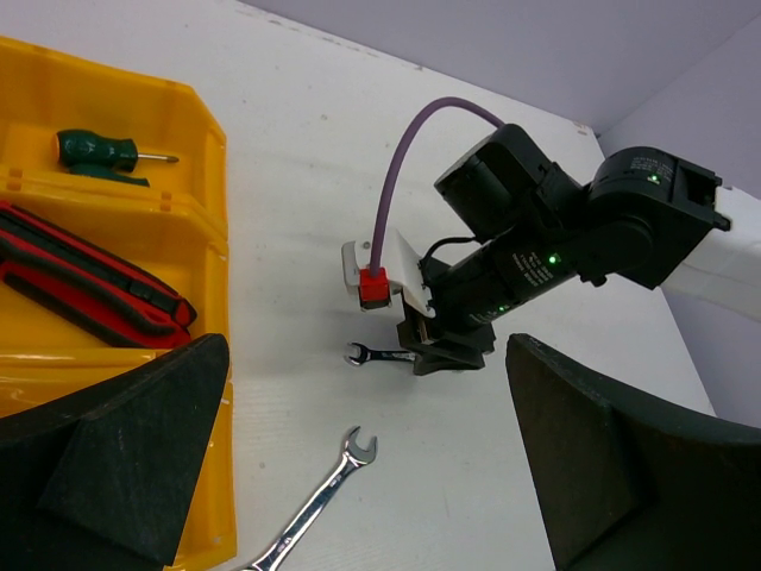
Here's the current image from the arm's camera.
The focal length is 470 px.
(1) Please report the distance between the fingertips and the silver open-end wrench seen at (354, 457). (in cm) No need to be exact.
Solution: 29
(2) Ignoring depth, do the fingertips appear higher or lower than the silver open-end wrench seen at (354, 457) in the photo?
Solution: Higher.
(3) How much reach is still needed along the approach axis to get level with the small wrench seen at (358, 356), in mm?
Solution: 156
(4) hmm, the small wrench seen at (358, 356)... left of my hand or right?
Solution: left
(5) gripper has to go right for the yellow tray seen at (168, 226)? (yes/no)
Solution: No.
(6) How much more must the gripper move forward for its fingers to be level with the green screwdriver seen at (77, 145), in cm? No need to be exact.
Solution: 24
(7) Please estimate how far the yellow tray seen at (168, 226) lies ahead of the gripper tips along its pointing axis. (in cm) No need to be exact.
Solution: 17
